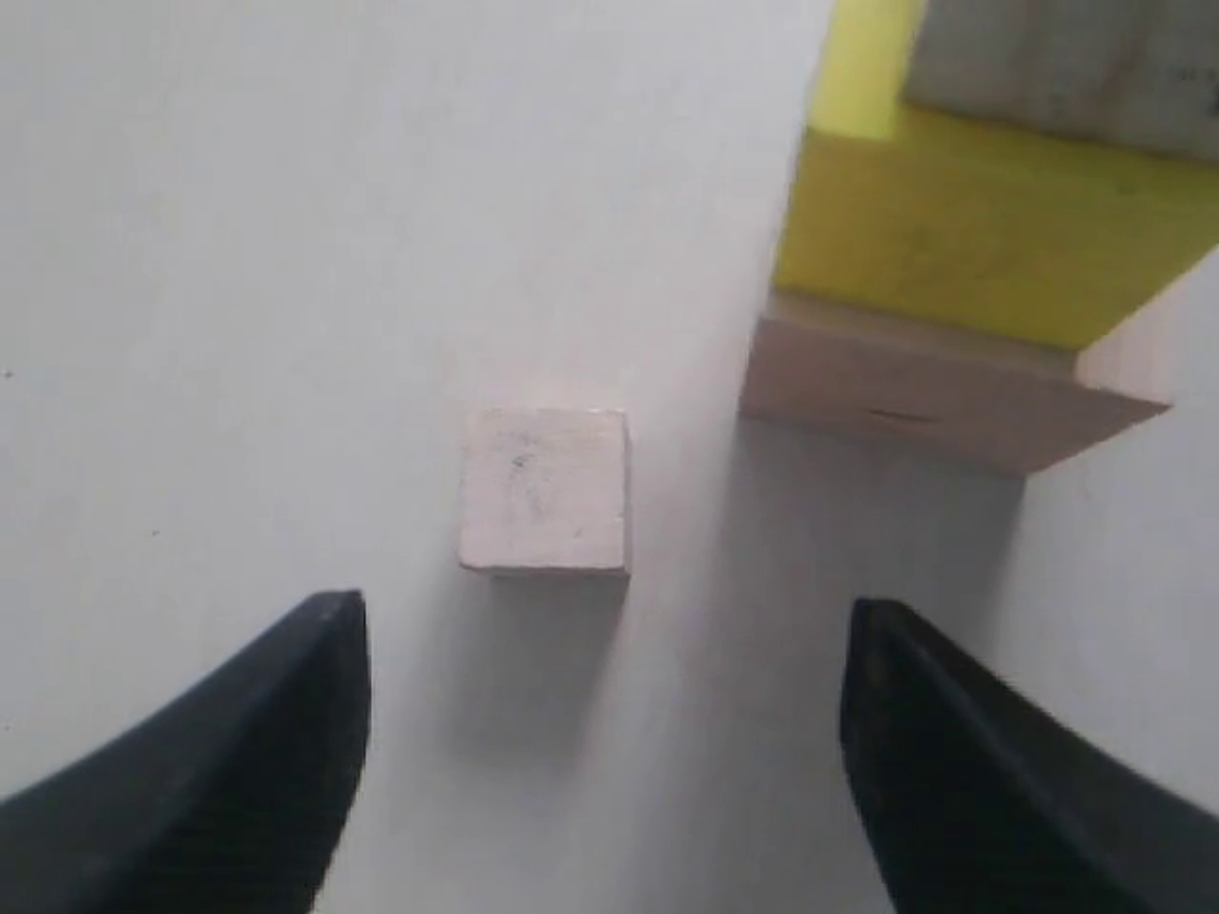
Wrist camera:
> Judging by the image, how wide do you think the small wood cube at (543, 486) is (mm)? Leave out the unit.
40
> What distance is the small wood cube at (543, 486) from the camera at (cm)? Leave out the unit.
22.6
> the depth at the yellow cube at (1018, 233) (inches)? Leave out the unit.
5.7
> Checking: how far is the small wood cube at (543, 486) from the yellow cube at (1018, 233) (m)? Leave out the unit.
0.122
